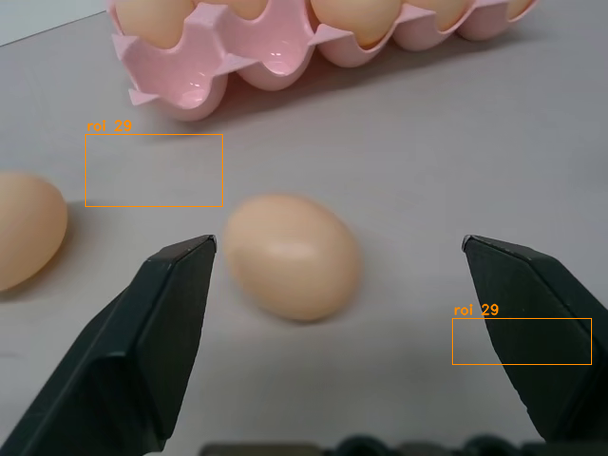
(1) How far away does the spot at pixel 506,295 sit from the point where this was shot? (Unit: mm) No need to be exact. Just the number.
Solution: 83
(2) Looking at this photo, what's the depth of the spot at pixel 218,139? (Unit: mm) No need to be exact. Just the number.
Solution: 190
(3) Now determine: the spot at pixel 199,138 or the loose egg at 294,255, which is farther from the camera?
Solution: spot at pixel 199,138
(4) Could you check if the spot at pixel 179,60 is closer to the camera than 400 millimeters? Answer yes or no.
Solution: yes
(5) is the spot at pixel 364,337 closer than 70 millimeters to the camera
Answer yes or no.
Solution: no
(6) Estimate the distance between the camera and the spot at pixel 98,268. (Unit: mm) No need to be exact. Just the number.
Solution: 147
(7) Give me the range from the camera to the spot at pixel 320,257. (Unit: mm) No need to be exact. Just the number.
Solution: 118
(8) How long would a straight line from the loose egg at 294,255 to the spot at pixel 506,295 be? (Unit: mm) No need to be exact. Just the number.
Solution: 60
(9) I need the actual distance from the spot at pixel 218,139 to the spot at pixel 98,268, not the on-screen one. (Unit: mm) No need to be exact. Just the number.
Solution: 84
